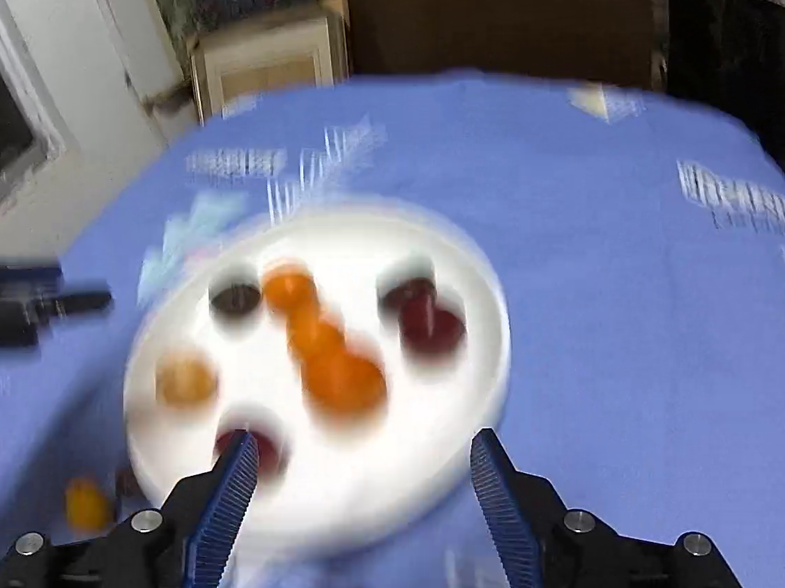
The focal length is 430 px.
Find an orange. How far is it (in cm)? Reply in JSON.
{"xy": [287, 285], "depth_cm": 29.3}
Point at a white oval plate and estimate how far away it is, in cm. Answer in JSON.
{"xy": [346, 490], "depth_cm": 21.9}
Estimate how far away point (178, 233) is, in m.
0.435
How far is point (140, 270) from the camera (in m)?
0.411
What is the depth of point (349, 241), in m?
0.330
